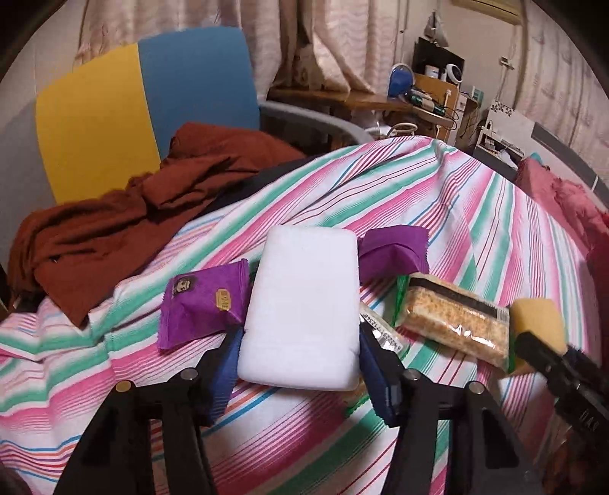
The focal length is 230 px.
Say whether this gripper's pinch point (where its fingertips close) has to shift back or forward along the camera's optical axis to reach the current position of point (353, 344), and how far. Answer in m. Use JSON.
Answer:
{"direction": "back", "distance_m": 0.026}

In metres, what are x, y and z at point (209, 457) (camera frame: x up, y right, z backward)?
(-0.101, -0.047, -0.086)

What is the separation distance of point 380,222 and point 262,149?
295 millimetres

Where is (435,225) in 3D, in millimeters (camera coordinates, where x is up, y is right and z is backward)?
(44, 148, -221)

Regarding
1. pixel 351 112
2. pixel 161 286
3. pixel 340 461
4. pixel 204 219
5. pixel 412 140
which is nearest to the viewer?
pixel 340 461

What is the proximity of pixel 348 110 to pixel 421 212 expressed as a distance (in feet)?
2.085

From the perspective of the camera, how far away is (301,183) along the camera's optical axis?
0.241 metres

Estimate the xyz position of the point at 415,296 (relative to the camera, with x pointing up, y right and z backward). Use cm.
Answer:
(-2.0, 7.8, -14.3)

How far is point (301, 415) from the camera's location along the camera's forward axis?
108mm

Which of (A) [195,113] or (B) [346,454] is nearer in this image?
(B) [346,454]

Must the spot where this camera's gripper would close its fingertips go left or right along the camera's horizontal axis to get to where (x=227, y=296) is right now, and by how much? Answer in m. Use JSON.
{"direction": "left", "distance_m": 0.041}

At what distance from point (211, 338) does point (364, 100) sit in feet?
2.998

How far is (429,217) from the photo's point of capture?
231mm

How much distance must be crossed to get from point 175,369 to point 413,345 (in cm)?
15.4

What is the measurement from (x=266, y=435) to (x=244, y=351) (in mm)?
50

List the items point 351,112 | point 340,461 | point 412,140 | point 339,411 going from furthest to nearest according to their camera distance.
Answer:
1. point 351,112
2. point 412,140
3. point 339,411
4. point 340,461

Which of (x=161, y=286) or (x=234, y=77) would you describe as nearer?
(x=161, y=286)

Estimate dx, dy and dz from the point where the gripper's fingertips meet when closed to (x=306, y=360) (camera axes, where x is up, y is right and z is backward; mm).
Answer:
(-8, 4, 30)

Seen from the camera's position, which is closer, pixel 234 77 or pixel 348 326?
pixel 348 326

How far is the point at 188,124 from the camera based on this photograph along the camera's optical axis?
1.256 ft

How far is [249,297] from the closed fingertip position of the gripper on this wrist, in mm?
33

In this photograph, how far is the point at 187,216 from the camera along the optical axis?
0.202 m

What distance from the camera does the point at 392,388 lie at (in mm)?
68

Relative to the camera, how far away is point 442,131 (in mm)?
1425

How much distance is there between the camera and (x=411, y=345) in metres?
0.137

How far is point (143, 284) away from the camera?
0.464ft

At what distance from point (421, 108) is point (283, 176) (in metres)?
1.508
